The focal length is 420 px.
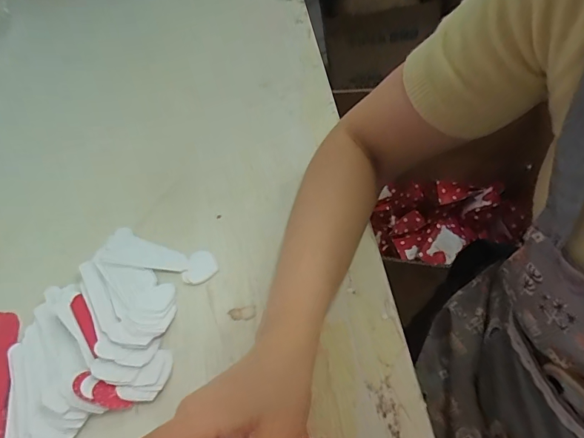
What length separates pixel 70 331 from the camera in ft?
1.231

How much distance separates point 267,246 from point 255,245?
13 millimetres

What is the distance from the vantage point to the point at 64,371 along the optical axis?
13.91 inches

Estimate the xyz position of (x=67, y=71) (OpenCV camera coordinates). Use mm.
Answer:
(-512, -337, 946)

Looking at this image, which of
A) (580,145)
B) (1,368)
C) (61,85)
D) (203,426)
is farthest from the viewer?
(61,85)

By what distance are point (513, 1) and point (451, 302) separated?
317 millimetres

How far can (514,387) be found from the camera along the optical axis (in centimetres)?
37.9

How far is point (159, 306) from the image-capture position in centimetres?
38.4

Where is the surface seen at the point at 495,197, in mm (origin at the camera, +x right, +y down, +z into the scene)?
(514, -55, 1049)

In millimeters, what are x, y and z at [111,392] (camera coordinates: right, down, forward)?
(-147, 141, 338)

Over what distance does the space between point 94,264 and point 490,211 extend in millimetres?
948

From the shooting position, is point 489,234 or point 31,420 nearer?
point 31,420

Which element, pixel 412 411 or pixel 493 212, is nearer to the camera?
pixel 412 411

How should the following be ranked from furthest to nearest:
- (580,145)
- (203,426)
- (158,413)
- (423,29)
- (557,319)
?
(423,29) → (158,413) → (557,319) → (580,145) → (203,426)

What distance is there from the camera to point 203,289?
394 mm

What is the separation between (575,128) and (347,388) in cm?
23.1

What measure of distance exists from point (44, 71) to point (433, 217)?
3.300ft

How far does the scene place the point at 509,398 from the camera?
378mm

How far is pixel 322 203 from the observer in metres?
0.343

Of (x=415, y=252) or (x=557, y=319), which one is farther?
(x=415, y=252)

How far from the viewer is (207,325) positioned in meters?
0.373

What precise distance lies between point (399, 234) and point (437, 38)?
871mm

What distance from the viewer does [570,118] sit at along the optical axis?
0.768ft
